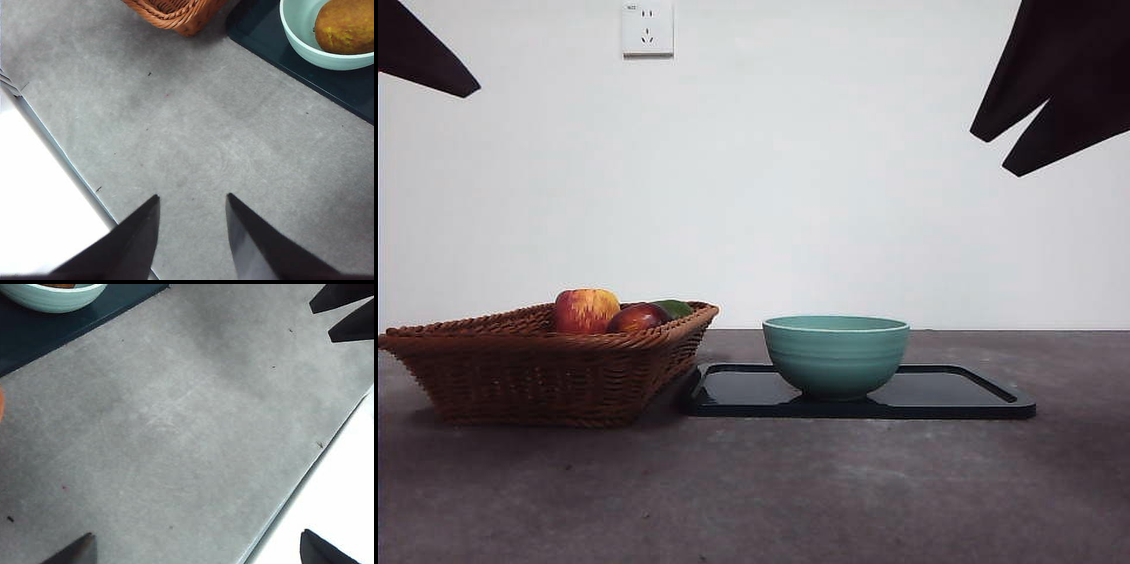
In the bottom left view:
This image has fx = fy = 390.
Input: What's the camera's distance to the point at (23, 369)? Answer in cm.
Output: approx. 34.0 centimeters
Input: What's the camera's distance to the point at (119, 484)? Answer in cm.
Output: approx. 32.6 centimeters
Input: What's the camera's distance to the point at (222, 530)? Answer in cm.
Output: approx. 34.3 centimeters
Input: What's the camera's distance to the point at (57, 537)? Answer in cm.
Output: approx. 28.9 centimeters
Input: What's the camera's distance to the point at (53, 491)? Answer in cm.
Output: approx. 30.3 centimeters
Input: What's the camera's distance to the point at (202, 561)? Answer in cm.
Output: approx. 32.3 centimeters
